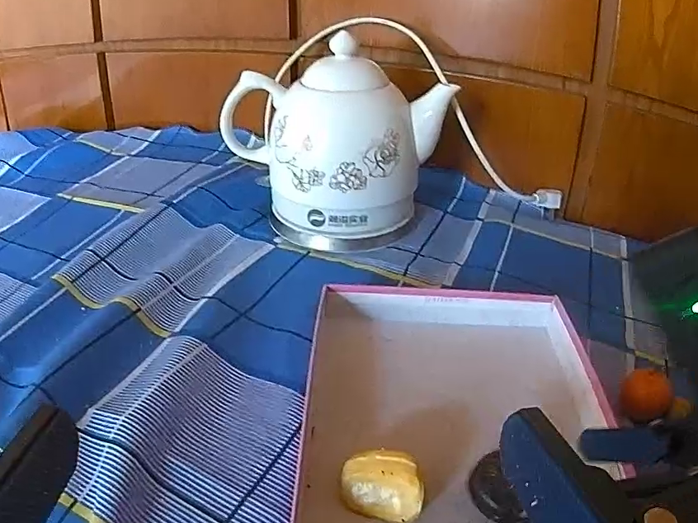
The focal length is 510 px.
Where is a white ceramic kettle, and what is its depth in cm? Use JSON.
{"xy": [344, 152], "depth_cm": 44.2}
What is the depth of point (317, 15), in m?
0.599
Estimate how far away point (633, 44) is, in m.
0.425
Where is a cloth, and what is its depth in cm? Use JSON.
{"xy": [115, 278], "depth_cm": 44.6}
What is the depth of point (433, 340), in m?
0.366
